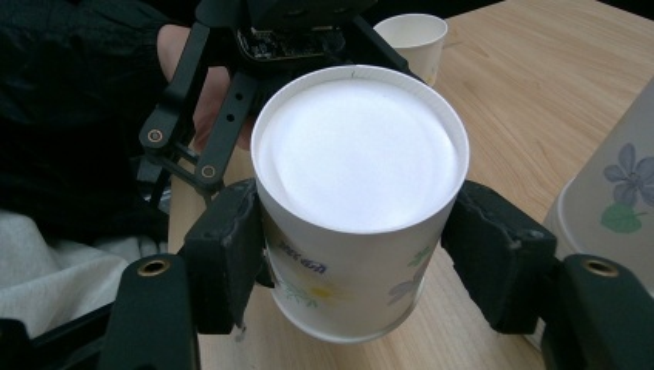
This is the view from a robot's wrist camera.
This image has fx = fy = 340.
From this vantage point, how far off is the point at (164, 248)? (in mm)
Around 340 mm.
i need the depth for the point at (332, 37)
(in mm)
Around 156 mm.
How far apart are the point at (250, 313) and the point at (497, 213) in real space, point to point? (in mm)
Around 213 mm.
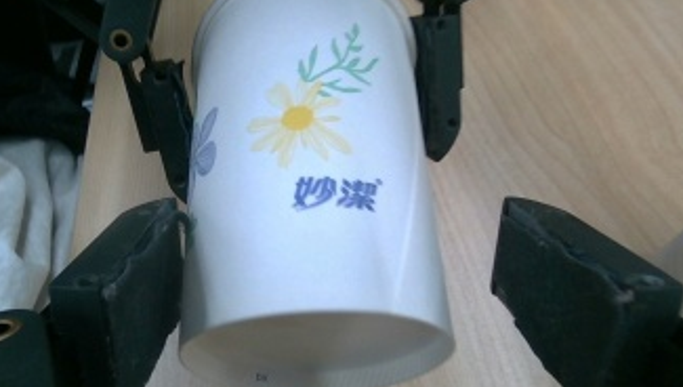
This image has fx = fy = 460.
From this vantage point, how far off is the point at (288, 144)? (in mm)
Around 91 mm.
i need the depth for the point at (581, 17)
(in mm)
Around 291 mm.
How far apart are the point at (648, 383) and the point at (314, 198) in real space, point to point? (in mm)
Around 59 mm.
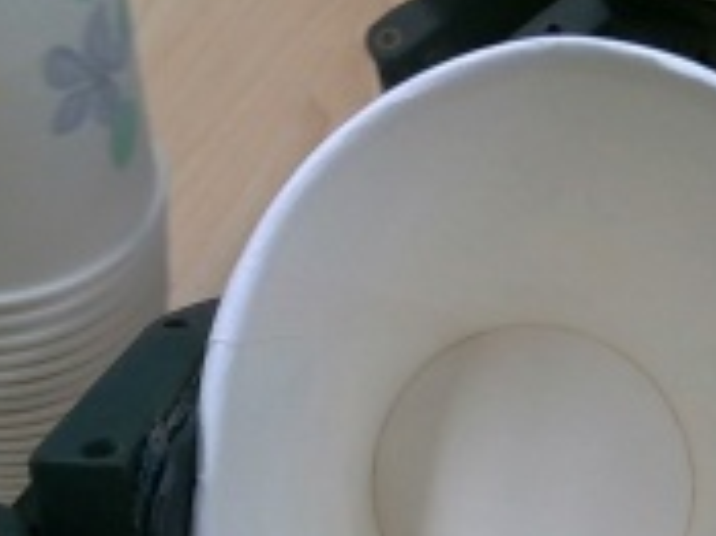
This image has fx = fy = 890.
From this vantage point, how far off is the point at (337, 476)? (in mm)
Around 109 mm.
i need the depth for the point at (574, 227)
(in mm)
Around 97 mm.
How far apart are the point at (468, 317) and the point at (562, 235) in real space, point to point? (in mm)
Around 23 mm.
